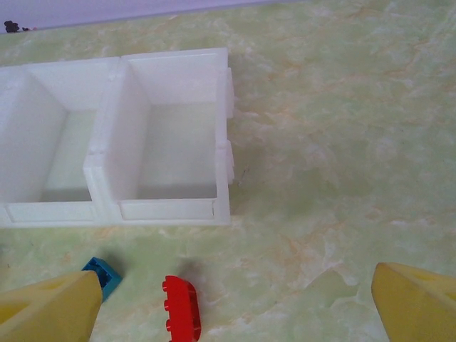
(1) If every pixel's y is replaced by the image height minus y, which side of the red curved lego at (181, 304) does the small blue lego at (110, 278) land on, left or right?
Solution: Left
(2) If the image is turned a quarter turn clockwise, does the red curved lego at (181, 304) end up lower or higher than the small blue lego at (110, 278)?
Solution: Lower
